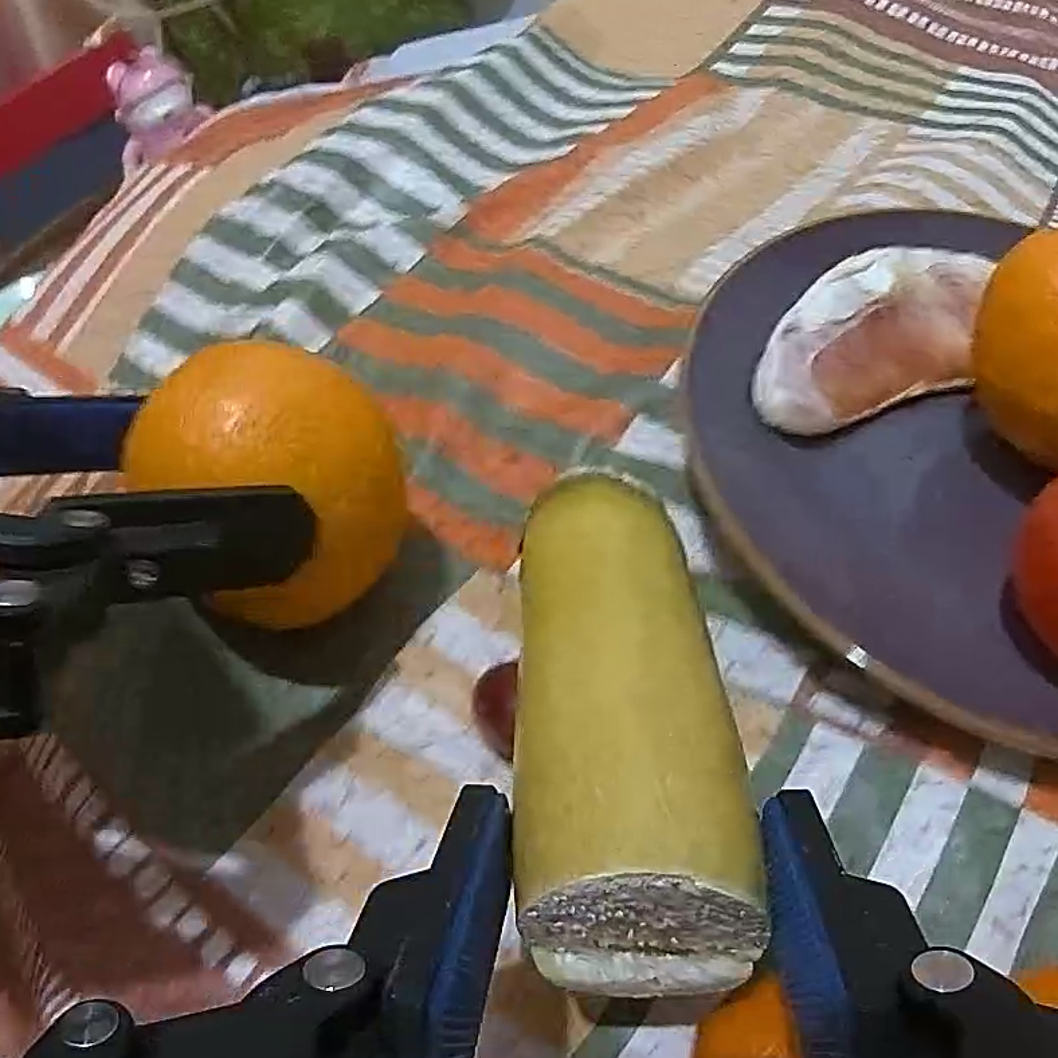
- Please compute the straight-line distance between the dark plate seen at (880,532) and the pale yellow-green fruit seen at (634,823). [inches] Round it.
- 5 inches
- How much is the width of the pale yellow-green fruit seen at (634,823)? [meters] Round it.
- 0.03 meters
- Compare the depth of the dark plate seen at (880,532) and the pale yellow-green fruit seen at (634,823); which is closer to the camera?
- the pale yellow-green fruit
